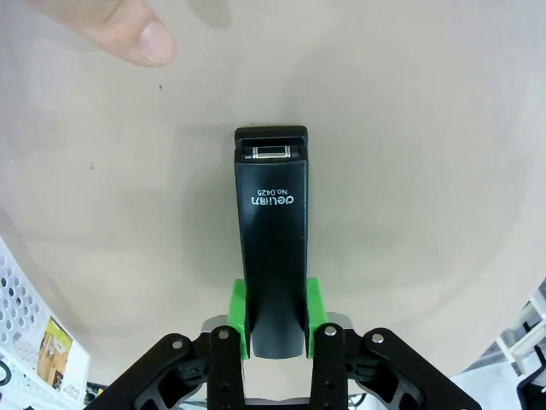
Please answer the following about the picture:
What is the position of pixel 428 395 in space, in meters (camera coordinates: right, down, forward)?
(0.044, 0.053, 0.070)

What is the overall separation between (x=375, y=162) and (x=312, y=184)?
0.03 m

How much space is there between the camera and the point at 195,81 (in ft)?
0.40

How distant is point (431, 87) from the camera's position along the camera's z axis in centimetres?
12.4

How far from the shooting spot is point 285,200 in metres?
0.11

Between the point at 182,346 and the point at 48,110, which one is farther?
the point at 48,110

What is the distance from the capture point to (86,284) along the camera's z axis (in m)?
0.20

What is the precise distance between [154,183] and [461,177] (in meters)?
0.17

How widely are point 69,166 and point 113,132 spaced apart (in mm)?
39

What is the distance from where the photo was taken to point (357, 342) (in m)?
0.10

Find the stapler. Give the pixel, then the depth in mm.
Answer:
[272,248], 117 mm

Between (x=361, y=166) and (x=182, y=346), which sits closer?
(x=182, y=346)

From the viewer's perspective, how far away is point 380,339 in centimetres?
9.5

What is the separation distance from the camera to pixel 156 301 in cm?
21.5

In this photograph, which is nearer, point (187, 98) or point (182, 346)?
point (182, 346)

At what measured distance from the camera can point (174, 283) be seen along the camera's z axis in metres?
0.20

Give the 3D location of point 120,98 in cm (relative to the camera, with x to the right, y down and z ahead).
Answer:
(-7.2, -5.2, 12.4)

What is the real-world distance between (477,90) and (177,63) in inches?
5.61
